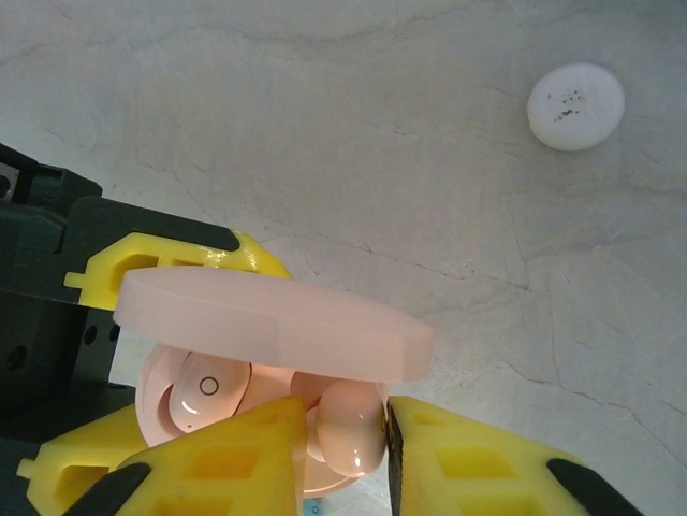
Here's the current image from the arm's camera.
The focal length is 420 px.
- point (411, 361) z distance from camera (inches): 2.8
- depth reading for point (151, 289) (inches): 2.7
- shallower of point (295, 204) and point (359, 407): point (359, 407)
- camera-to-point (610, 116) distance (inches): 9.1
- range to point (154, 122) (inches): 13.1
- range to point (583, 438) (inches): 9.2
